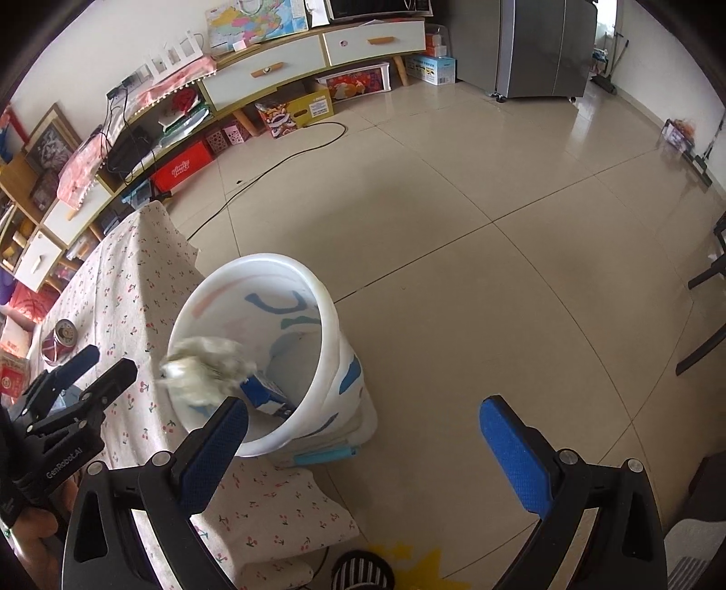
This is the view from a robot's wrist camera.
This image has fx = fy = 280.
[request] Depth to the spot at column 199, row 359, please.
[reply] Approximately 23.6 cm
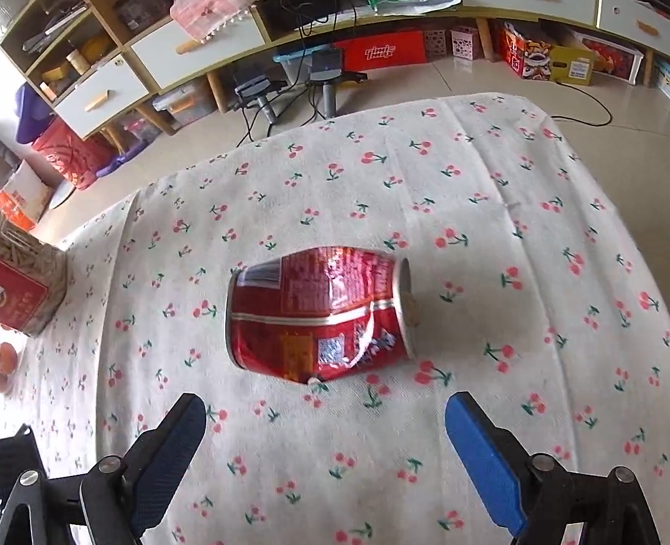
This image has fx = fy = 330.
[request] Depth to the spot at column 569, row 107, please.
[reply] Approximately 64.5 cm
